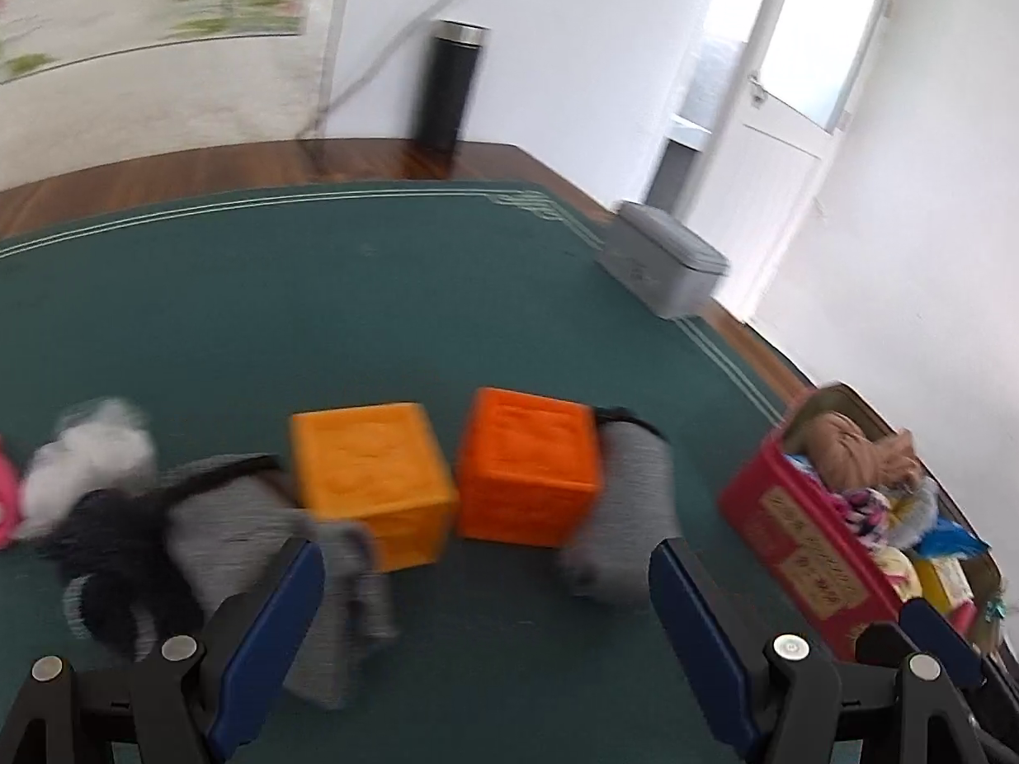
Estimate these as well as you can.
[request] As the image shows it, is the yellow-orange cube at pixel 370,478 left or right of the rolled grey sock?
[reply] Left
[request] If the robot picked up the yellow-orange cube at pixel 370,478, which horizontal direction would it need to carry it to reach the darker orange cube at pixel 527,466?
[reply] Right
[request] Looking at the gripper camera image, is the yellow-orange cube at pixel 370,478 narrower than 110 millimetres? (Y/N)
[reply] Y
